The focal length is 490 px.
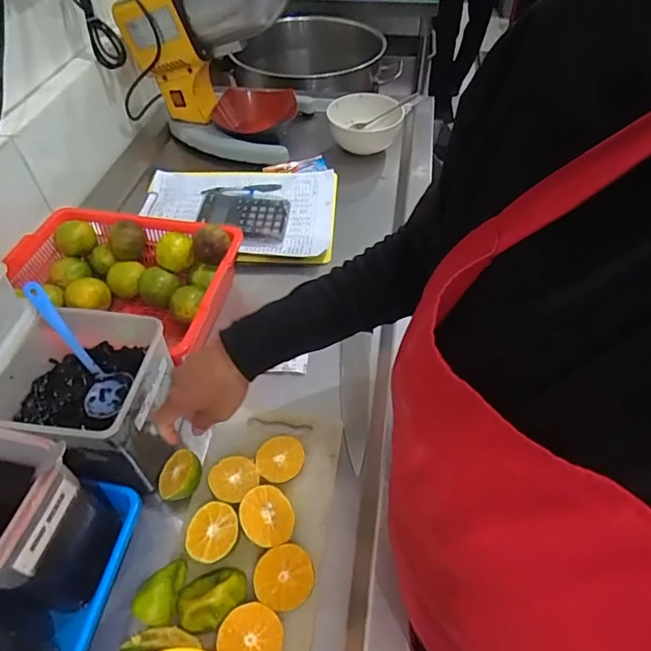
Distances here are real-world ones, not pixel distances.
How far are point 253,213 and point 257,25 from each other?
323 mm

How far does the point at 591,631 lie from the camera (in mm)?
191

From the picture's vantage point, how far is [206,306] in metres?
0.592

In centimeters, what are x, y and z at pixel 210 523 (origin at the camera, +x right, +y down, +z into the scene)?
(-11.1, 19.1, 47.4)

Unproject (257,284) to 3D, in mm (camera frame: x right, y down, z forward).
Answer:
(-103, -62, 739)

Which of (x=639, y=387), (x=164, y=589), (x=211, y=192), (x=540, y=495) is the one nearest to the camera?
(x=639, y=387)

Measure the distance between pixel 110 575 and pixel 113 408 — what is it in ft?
0.515

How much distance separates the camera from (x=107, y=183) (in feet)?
2.816

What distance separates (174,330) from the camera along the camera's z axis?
66.7 centimetres

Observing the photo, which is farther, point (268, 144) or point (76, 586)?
point (268, 144)

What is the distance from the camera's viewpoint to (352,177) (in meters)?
0.876

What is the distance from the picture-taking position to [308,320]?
1.473 ft

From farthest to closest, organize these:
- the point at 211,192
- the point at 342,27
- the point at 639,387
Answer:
the point at 342,27
the point at 211,192
the point at 639,387

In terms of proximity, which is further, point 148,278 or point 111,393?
point 148,278

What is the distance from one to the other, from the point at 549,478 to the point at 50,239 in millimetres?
713

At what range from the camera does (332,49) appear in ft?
4.552

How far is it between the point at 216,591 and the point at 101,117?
0.803 m

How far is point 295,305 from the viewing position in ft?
1.497

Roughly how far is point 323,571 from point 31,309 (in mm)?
390

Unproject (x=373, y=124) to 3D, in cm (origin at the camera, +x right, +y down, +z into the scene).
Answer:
(9.0, -37.6, 91.7)

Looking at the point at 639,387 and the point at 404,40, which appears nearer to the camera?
the point at 639,387

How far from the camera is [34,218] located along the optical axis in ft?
2.632

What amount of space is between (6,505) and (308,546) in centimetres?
28.9
